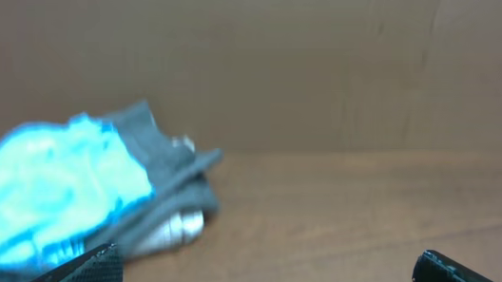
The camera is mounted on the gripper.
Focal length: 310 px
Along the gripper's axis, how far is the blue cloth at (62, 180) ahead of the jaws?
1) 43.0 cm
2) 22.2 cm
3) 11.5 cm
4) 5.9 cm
2) 22.2 cm
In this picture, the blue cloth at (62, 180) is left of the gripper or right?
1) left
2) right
1) left
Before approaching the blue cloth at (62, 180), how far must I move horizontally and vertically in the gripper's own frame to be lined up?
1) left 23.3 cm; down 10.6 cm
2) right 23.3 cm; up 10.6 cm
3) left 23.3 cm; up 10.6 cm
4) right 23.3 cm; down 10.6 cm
1) left 23.3 cm; down 10.6 cm
